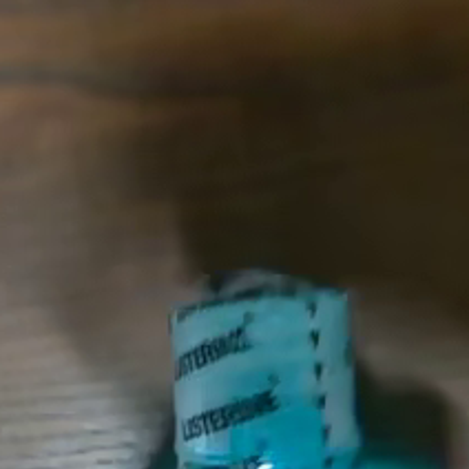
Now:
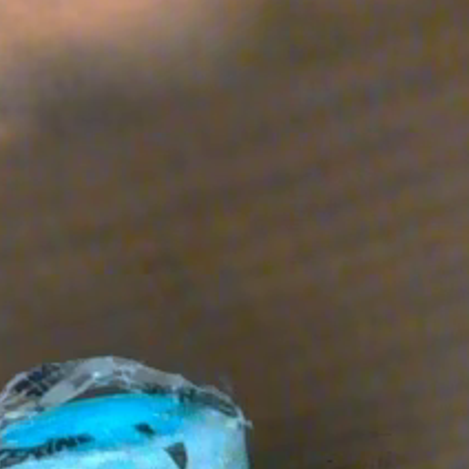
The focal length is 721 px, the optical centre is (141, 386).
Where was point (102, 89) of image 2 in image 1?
[289, 86]
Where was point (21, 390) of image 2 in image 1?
[212, 274]
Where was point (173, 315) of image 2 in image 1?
[316, 239]
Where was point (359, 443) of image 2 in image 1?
[432, 339]
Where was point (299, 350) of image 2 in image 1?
[398, 271]
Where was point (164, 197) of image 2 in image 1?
[320, 160]
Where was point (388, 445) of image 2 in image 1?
[452, 343]
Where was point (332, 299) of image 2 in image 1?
[426, 238]
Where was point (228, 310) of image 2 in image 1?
[353, 239]
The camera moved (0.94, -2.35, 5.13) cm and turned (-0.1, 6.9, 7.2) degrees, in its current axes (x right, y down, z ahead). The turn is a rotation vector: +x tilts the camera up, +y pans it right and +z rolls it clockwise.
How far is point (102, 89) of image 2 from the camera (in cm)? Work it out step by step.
Same point in image 1: (289, 86)
Lens distortion: small
With the camera's turn undone = (289, 86) rotated by (0.1, -6.9, -7.2) degrees = (163, 78)
Shift in x = 163 − 102 = 61 px
Pixels from centre = 163 − 141 = 22 px
Depth = (focal length × move right − pixels from centre × move ahead) / shift = (721 × 0.94 − 22 × 5.13) / 61 = (677.74 − 112.86) / 61 = 564.88 / 61 = 9.3 cm
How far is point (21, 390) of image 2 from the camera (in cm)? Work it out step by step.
Same point in image 1: (212, 274)
Lens distortion: small
With the camera's turn undone = (212, 274) rotated by (0.1, -6.9, -7.2) degrees = (111, 271)
Shift in y = 271 − 390 = -119 px
Pixels from centre = 271 − 386 = -115 px
Depth = (focal length × move down − pixels from centre × move ahead) / shift = (721 × (-2.35) − (-115) × 5.13) / (-119) = (-1694.35 − (-589.95)) / (-119) = -1104.4 / (-119) = 9.3 cm
